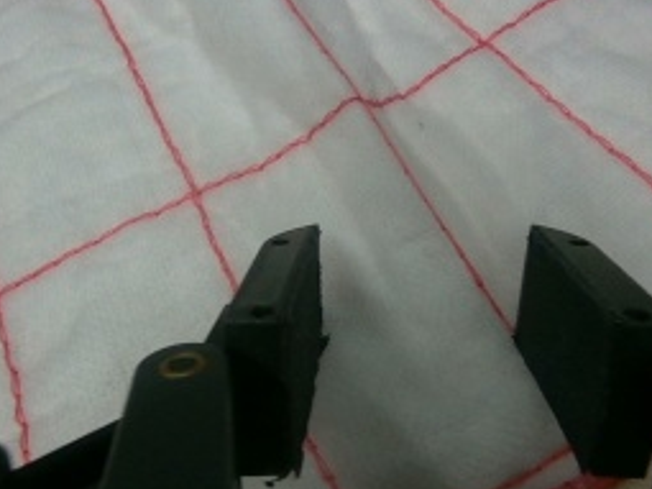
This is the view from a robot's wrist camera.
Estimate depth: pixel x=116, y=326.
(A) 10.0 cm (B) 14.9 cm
B

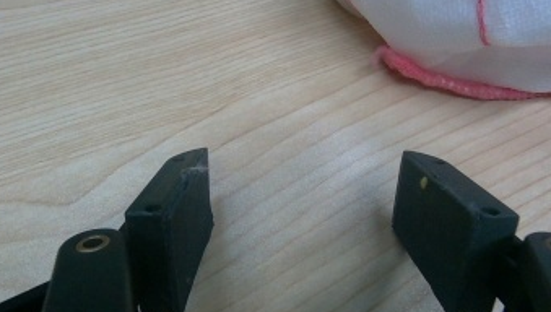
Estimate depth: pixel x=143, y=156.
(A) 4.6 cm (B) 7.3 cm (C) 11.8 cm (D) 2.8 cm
C

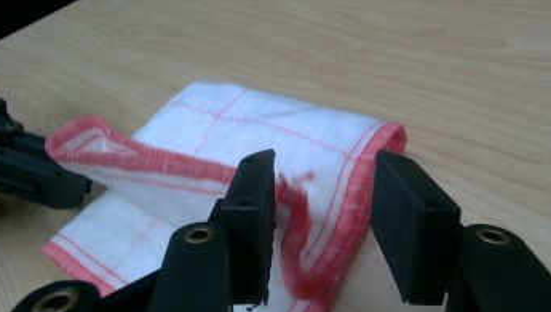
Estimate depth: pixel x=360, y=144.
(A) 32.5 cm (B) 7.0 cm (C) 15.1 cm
C

